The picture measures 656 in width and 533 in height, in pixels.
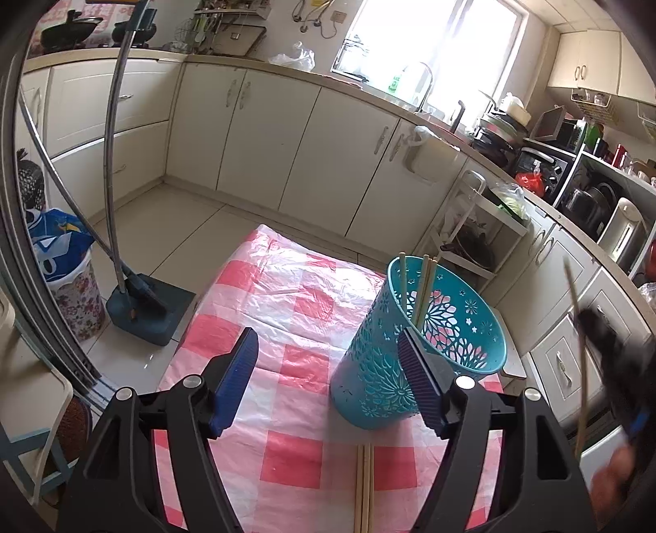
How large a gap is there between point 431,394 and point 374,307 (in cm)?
13.2

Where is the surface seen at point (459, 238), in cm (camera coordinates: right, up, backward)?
(62.5, 13.0, -106.1)

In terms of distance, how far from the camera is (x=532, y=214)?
2.894ft

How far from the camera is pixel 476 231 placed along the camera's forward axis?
43.56 inches

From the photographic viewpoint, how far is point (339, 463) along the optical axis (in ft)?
0.64

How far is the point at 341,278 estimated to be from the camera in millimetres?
430

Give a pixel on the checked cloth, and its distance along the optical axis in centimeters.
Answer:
(287, 311), 33.1 centimeters

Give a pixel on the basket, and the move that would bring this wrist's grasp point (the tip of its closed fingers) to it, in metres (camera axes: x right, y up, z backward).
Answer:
(372, 369), offset (0.038, -0.050, -0.062)

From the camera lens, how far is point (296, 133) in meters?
1.03

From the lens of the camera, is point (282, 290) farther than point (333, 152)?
No

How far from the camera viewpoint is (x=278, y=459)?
0.587ft

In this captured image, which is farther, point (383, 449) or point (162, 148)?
point (162, 148)

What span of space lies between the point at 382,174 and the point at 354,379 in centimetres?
105.5

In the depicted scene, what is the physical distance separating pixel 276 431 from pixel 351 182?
43.34 inches

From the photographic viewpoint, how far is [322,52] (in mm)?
1178

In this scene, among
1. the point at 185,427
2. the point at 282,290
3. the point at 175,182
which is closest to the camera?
the point at 185,427

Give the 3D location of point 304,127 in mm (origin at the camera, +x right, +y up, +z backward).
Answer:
(-99, 624, -1013)

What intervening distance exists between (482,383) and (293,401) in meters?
0.33

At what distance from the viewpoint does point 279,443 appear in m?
0.19
